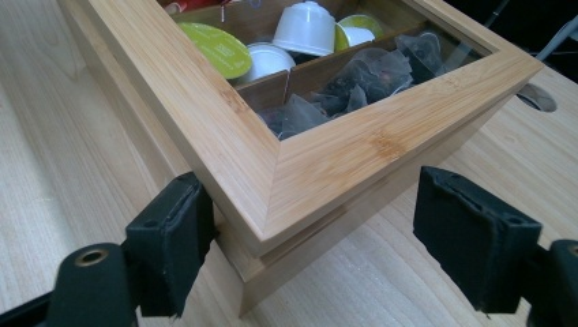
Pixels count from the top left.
What's the camera depth reading for the box at 341,157 in meters?
0.089 meters
The surface at 446,98 or the surface at 495,143, which one's closer?
The surface at 446,98
Give me the depth of the surface at 455,207. [meters]
0.077 meters
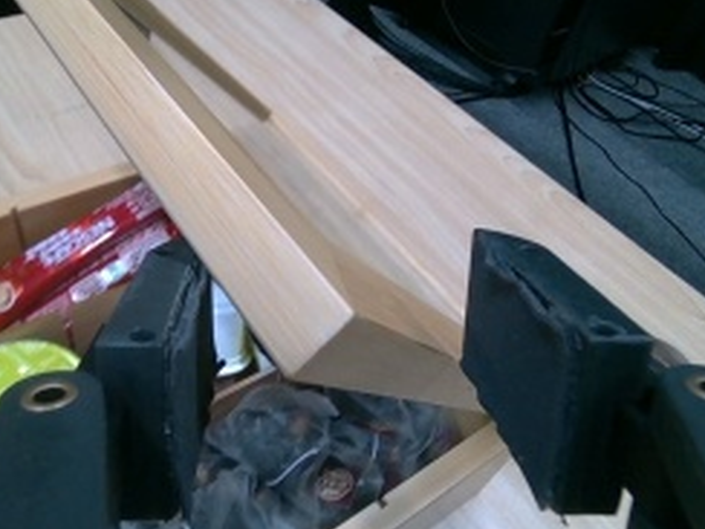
What's the camera depth reading for the surface at 33,293 in meters?
0.287 meters
The surface at 50,420 or the surface at 559,44, which one's closer?
The surface at 50,420
Give me the depth of the surface at 371,33. [meters]
1.764 meters
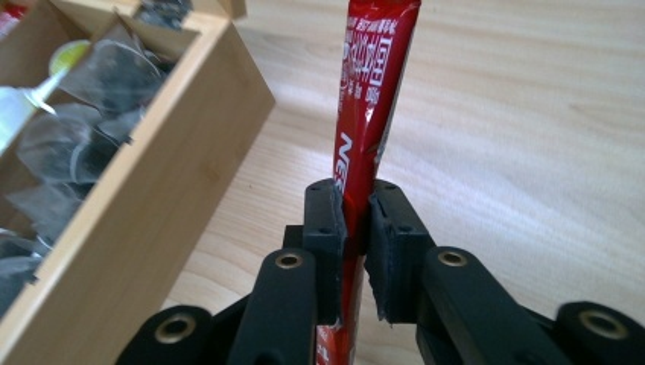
What's the camera depth reading for the open wooden tea box at 143,189 in meters?
0.160 meters
The red stick sachet at 370,98 or the surface at 577,37, which one's closer?
The red stick sachet at 370,98
Give me the depth of the surface at 209,15. [meters]
0.177 meters
